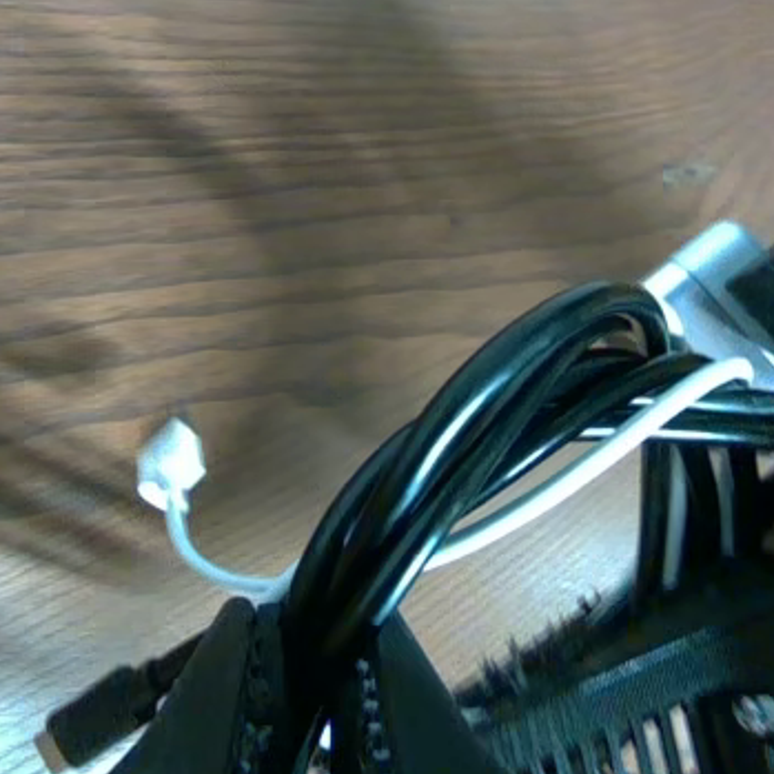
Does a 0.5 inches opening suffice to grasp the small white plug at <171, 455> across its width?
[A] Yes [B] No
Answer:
B
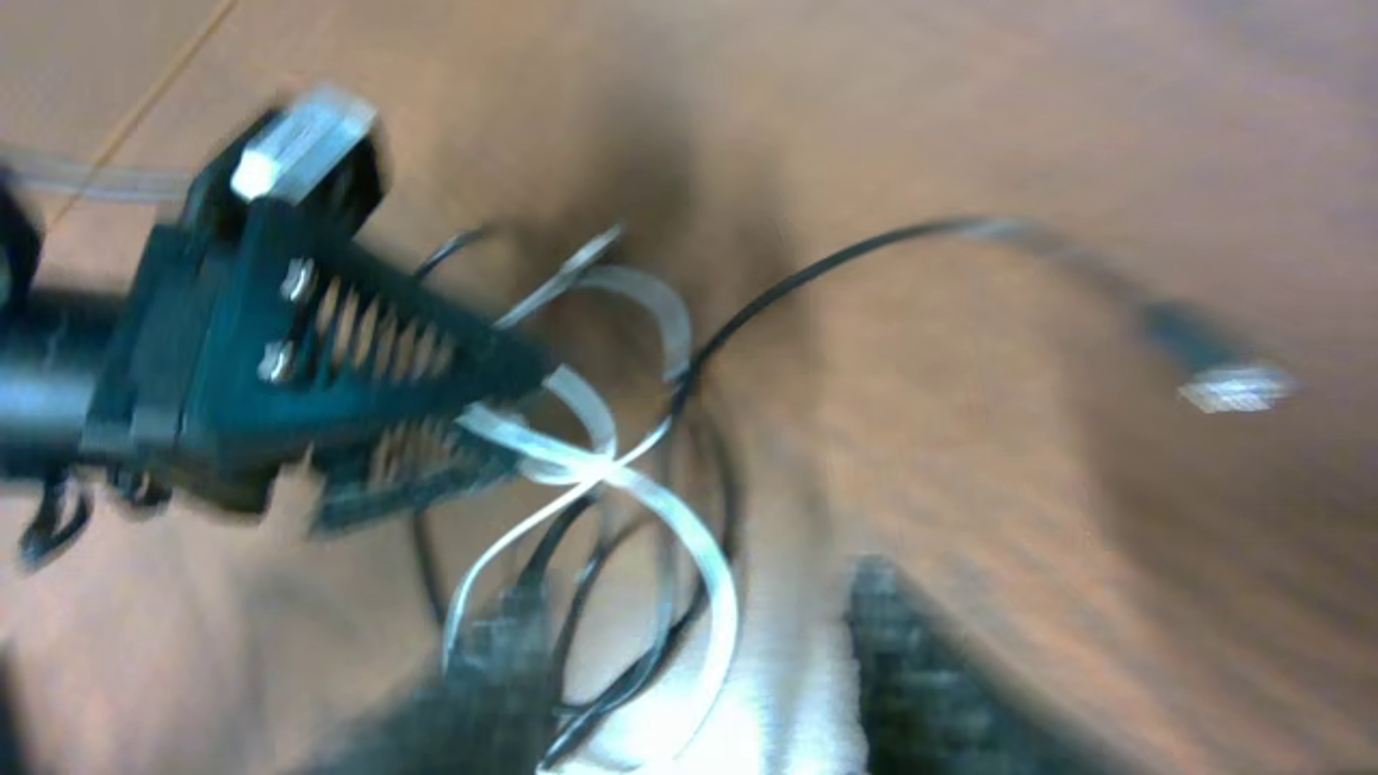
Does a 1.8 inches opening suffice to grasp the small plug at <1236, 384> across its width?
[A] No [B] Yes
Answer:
B
